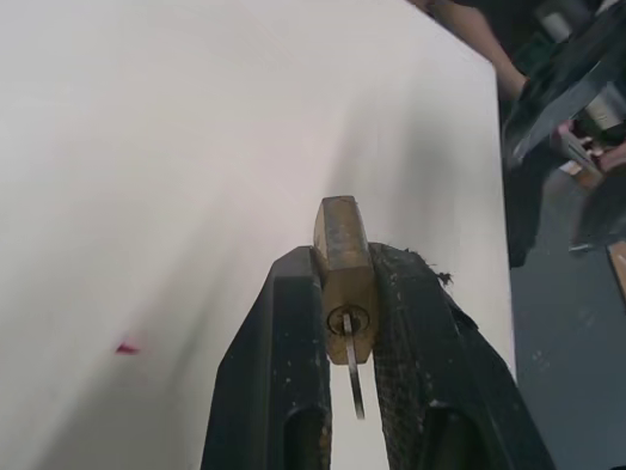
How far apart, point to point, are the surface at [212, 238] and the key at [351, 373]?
I'd say 10.3 cm.
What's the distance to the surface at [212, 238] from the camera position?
The camera is 18.6 cm from the surface at [212, 238].
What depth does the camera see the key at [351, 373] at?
It's 9.9 cm away.
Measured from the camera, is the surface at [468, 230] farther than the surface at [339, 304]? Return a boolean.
True
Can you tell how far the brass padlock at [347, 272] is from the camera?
Roughly 8.6 cm.
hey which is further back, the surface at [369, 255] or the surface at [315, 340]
The surface at [369, 255] lies farther out.
